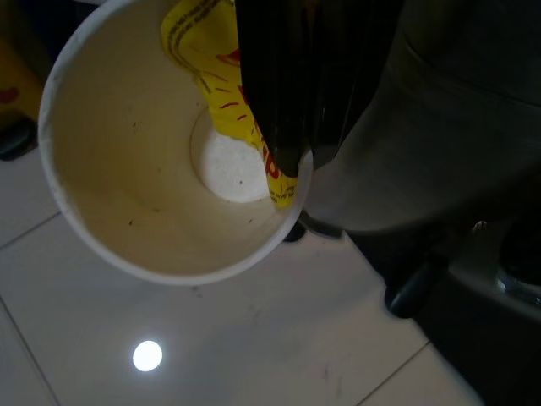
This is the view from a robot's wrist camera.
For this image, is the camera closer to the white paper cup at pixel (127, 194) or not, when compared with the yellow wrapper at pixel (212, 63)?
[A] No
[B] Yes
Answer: A
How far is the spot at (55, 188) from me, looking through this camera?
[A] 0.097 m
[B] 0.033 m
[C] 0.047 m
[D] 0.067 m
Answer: A
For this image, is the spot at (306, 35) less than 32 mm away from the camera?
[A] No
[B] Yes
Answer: A
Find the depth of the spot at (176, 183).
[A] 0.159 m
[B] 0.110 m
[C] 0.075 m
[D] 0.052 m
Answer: A
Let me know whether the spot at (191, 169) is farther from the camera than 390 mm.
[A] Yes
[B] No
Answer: B
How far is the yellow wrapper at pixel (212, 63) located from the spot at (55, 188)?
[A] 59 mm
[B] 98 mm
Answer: A
